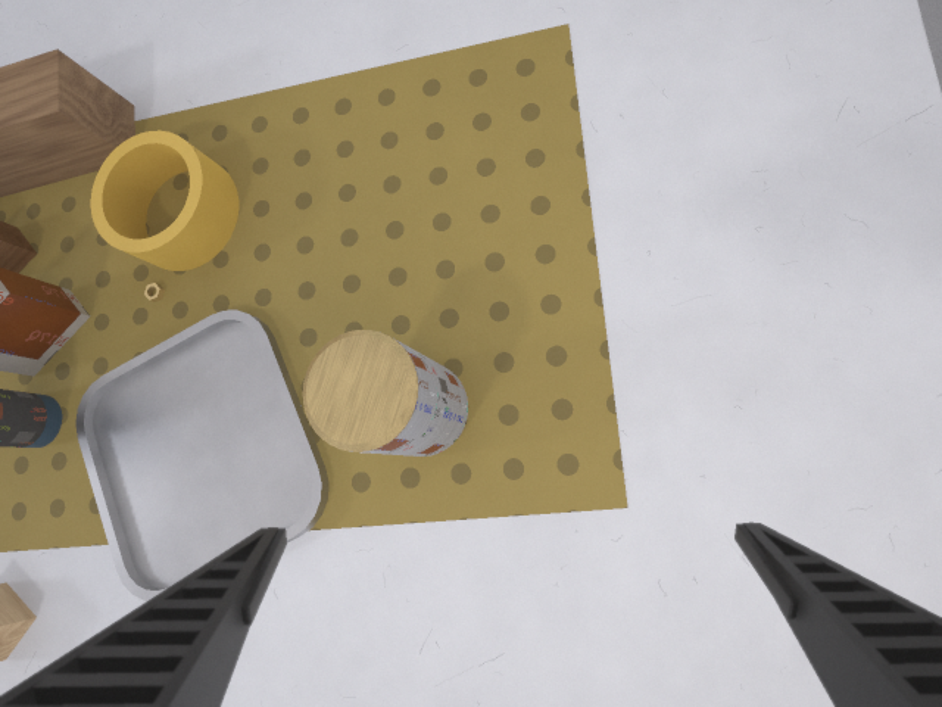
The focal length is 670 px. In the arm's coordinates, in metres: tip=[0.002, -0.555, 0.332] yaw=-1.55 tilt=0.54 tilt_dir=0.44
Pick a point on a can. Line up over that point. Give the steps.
Can: pixel (383, 396)
Where the gripper would land: (587, 493)
Error right in the picture ≈ -0.097 m
Error up in the picture ≈ 0.053 m
Picture right, in the arm's axes = (cos(yaw), sin(yaw)) = (cos(-1.55), sin(-1.55)) = (0.021, -1.000)
Picture up, in the arm's axes = (-sin(yaw), cos(yaw)) = (1.000, 0.021)
Move = error right × picture right + error up × picture up = -0.097 × (0.021, -1.000) + 0.053 × (1.000, 0.021) = (0.051, 0.098) m
Goal = tip + move = (0.002, -0.555) + (0.051, 0.098) = (0.053, -0.457) m
Distance to move = √(0.051² + 0.098²) = 0.110 m
Already lined up (within 0.02 m)? 0.110 ≥ 0.02, so no
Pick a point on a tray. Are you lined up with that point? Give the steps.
Tray: pixel (197, 451)
Where the gripper would land: (587, 493)
Error right in the picture ≈ -0.289 m
Error up in the picture ≈ 0.031 m
Picture right, in the arm's axes = (cos(yaw), sin(yaw)) = (cos(-1.55), sin(-1.55)) = (0.021, -1.000)
Picture up, in the arm's axes = (-sin(yaw), cos(yaw)) = (1.000, 0.021)
Move = error right × picture right + error up × picture up = -0.289 × (0.021, -1.000) + 0.031 × (1.000, 0.021) = (0.025, 0.290) m
Goal = tip + move = (0.002, -0.555) + (0.025, 0.290) = (0.027, -0.265) m
Distance to move = √(0.025² + 0.290²) = 0.291 m
Lined up (within 0.02 m)? 0.291 ≥ 0.02, so no
